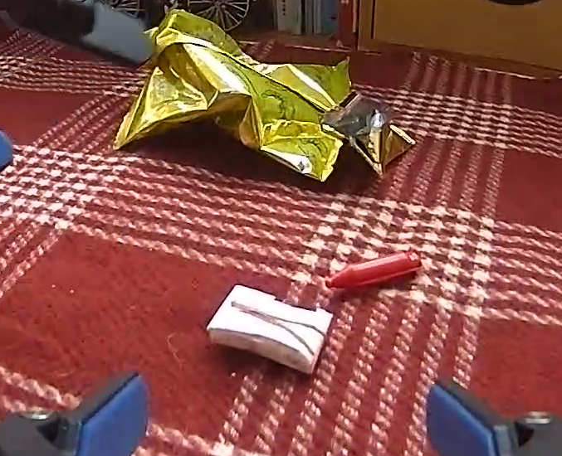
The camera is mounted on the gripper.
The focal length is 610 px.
What is the depth value of pixel <491, 5>?
[a] 322.7 centimeters
[b] 173.3 centimeters
[c] 50.0 centimeters
[d] 93.0 centimeters
Answer:
c
What is the depth value of pixel <244, 5>?
[a] 41.4 centimeters
[b] 59.9 centimeters
Answer:
b
What is the depth value of pixel <427, 127>?
[a] 20.9 centimeters
[b] 40.4 centimeters
[c] 10.8 centimeters
Answer:
b
